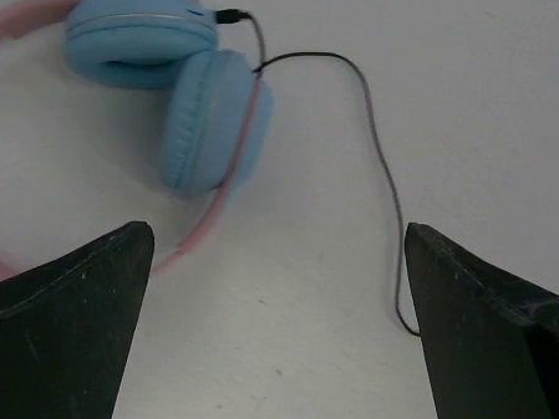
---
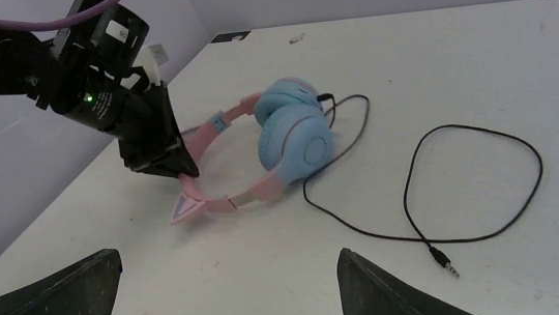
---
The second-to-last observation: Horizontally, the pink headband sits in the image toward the left.
